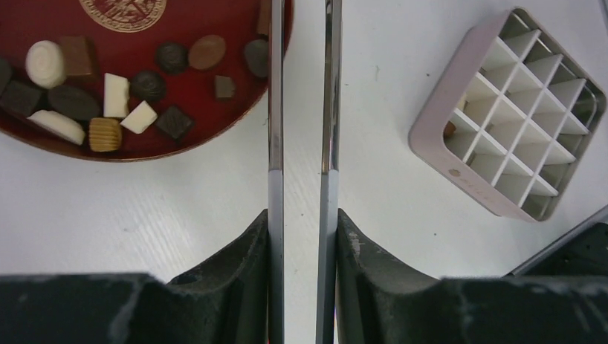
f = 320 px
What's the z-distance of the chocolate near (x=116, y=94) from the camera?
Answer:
27.0 centimetres
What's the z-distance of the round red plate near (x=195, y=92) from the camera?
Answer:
30.4 centimetres
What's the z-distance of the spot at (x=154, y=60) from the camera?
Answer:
29.2 centimetres
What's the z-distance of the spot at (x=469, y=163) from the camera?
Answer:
38.6 centimetres
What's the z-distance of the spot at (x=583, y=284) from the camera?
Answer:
3.4 centimetres
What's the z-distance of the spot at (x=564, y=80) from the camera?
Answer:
38.5 centimetres
